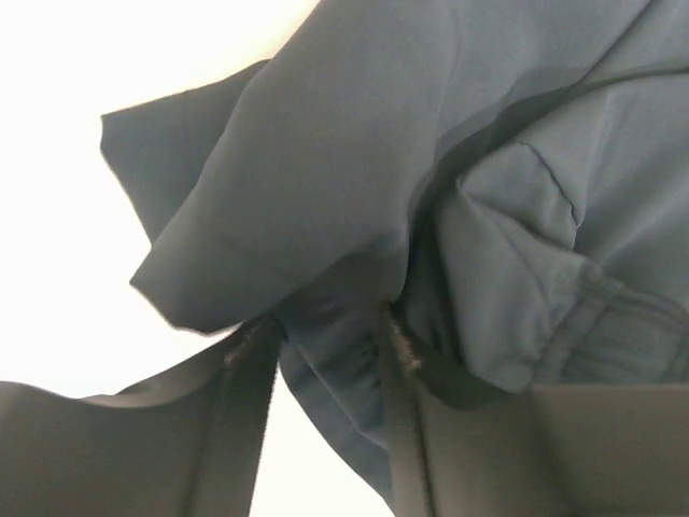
The distance from the fingertips to the fabric at [283, 182] is 57 mm.
